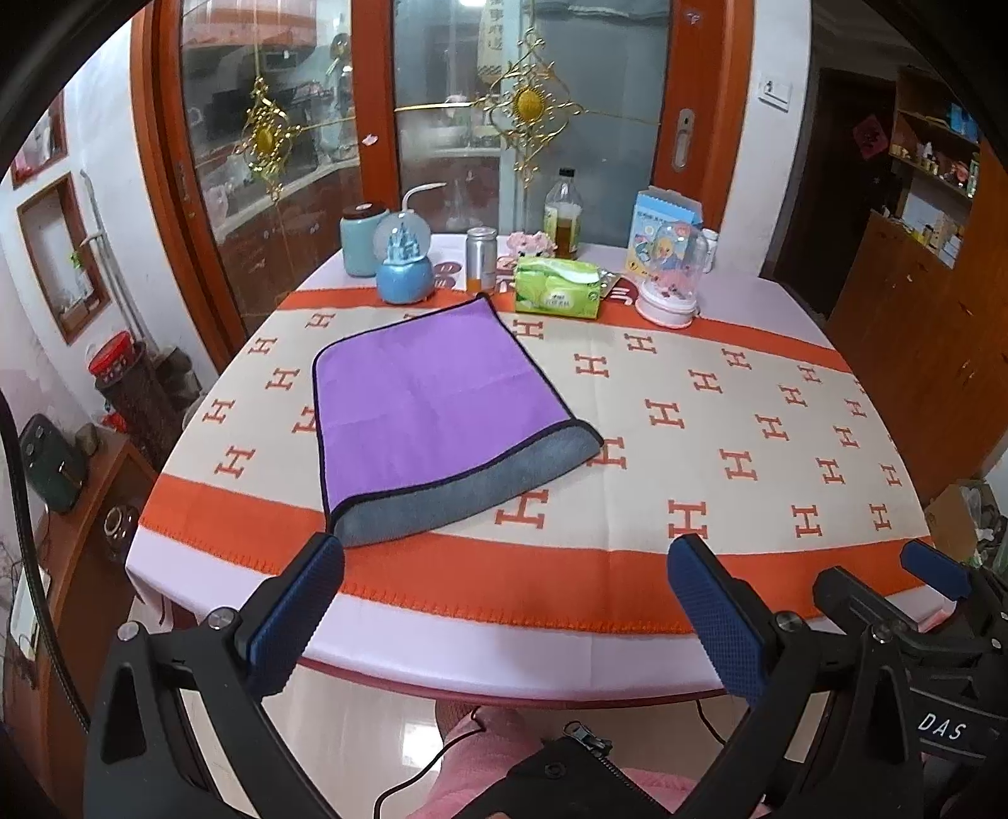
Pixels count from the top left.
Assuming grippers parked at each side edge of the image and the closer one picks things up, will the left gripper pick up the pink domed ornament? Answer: No
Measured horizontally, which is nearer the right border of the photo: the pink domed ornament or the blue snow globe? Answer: The pink domed ornament
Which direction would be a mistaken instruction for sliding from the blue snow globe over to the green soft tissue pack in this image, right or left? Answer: Left
